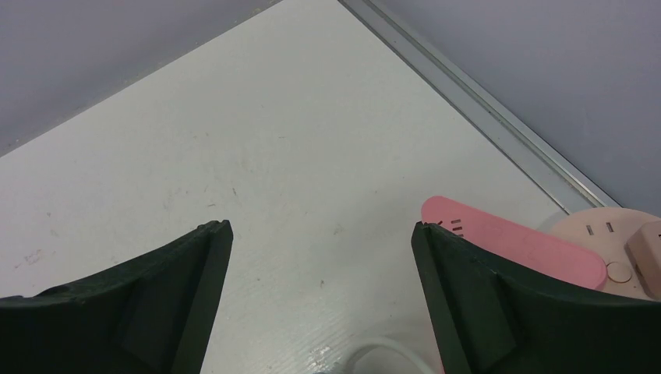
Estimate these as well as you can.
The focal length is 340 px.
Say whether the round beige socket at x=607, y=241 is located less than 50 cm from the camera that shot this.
Yes

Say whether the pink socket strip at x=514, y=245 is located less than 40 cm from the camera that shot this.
Yes

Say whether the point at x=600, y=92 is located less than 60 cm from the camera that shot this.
Yes

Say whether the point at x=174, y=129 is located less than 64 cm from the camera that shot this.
Yes

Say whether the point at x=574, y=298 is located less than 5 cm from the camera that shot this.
No

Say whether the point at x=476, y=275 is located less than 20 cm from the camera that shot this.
Yes

